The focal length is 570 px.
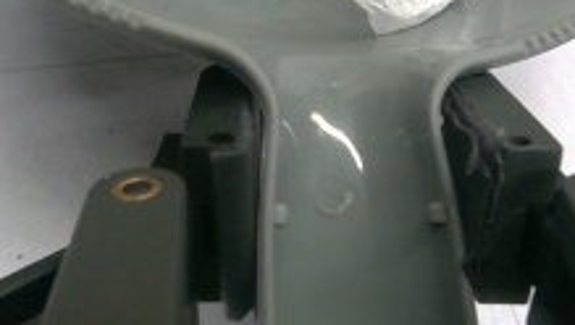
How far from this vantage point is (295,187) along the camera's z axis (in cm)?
8.7

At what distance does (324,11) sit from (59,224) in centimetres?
6.8

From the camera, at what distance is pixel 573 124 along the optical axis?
0.162 m

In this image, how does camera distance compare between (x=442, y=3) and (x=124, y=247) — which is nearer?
(x=124, y=247)

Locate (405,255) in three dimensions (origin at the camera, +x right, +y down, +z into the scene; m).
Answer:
(0.017, 0.013, 0.081)

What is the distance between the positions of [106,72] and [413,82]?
2.94 inches

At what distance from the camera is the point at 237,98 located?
8.8 centimetres

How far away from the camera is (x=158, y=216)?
67 mm

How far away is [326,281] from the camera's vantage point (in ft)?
0.261

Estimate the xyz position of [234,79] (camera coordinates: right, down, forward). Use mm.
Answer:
(-8, -13, 93)

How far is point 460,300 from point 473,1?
62 mm

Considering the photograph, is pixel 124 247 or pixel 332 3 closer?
pixel 124 247

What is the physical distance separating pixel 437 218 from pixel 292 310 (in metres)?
0.025

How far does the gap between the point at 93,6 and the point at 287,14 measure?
0.040 meters

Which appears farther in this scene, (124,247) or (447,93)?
(447,93)

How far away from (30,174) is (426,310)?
85 millimetres

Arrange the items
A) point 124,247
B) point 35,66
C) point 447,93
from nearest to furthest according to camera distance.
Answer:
point 124,247 < point 447,93 < point 35,66

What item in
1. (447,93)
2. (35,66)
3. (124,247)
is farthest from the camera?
(35,66)

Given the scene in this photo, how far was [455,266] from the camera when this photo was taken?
7.9 cm

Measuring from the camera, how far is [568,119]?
163 millimetres

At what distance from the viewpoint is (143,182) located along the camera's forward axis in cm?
7.4

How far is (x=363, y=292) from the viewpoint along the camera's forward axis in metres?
0.079

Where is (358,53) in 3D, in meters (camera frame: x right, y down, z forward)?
(0.012, -0.019, 0.097)
